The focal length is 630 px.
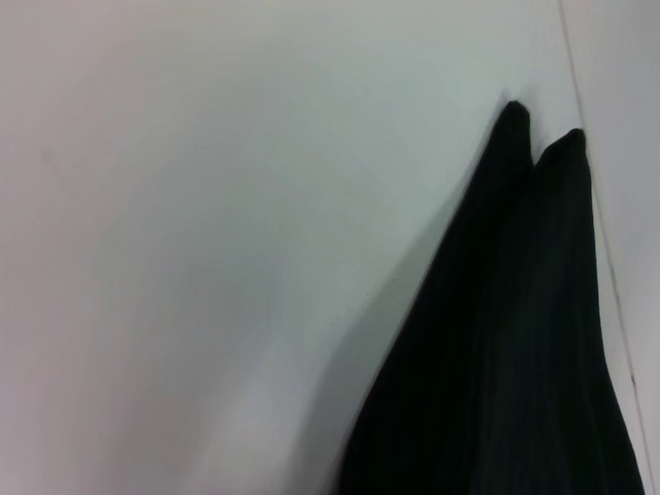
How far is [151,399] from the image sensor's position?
0.131 metres

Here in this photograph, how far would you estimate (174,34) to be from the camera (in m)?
0.130

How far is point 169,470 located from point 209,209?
0.057 metres

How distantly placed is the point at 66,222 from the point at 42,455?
41 mm

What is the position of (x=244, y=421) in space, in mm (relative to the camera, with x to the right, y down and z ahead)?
(-19, 42, 155)

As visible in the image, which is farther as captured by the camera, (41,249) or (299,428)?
(299,428)

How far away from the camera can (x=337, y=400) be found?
0.611 ft

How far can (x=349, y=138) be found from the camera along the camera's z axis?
0.600 ft

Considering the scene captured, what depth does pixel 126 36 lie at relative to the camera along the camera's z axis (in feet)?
0.397

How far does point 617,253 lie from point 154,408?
0.391m

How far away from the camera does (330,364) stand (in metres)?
0.182

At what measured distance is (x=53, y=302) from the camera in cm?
11.2

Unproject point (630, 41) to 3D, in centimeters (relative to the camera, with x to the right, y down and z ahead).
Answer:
(20.5, -14.0, 42.3)

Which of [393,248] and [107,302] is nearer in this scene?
[107,302]

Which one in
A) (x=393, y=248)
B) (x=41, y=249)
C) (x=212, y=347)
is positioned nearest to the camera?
(x=41, y=249)

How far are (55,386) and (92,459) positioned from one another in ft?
0.057

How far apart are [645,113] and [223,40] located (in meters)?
0.427

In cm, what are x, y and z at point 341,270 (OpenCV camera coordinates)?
(0.6, 0.6, 18.4)

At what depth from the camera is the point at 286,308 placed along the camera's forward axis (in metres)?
0.165

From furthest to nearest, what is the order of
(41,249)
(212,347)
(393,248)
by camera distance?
(393,248), (212,347), (41,249)

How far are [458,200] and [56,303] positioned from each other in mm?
167

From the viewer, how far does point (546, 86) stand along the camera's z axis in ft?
1.011

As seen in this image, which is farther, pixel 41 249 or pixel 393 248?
pixel 393 248
